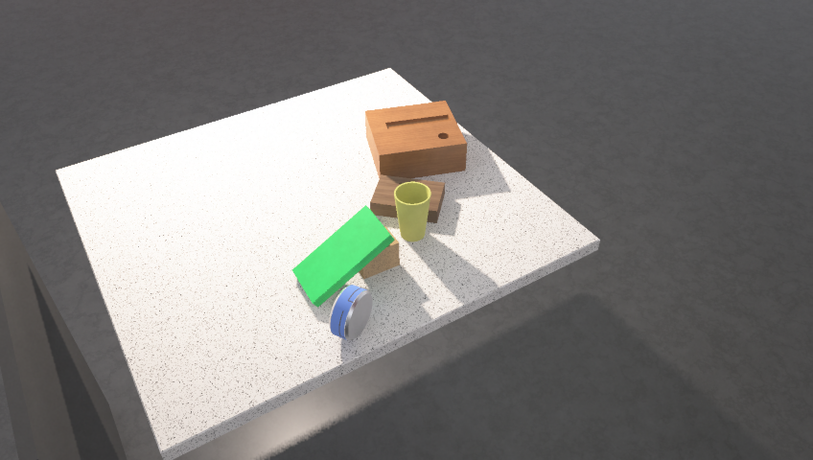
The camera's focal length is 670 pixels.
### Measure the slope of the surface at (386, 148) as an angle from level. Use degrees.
0

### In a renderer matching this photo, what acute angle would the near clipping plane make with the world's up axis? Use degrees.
42

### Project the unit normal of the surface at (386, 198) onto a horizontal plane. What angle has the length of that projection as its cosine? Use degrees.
90

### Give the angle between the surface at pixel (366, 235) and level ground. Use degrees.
30

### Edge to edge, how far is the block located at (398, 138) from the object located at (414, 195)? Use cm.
13.5

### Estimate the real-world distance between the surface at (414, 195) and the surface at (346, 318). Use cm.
31.4

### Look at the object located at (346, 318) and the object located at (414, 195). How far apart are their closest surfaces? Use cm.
18.2

